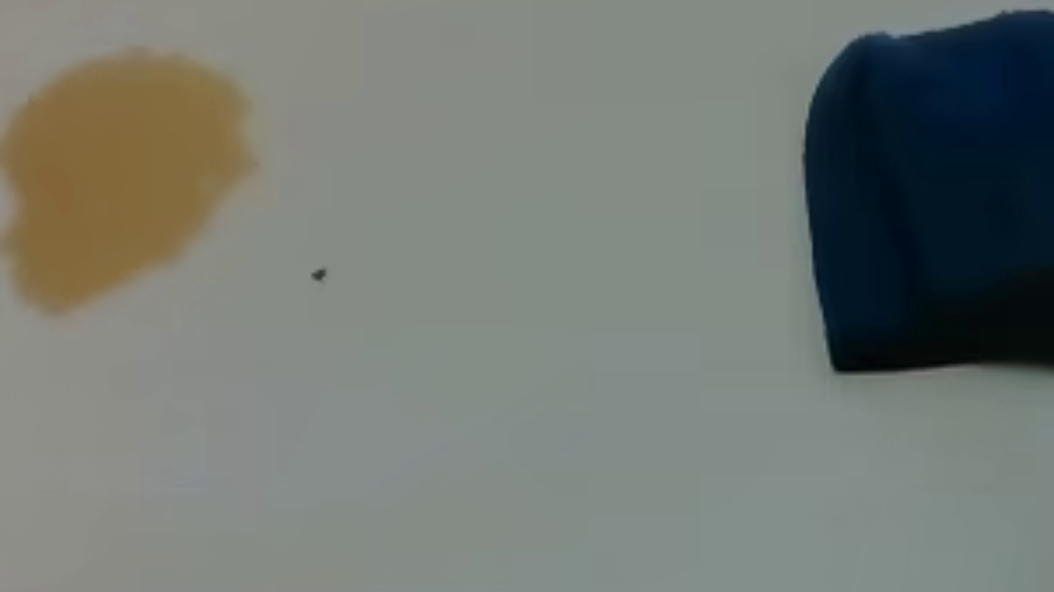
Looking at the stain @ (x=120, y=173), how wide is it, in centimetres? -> 7.8 centimetres
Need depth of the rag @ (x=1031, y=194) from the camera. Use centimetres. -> 59.7 centimetres
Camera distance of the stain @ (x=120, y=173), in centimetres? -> 61.8 centimetres
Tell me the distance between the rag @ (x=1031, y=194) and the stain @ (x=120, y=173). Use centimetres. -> 26.1 centimetres
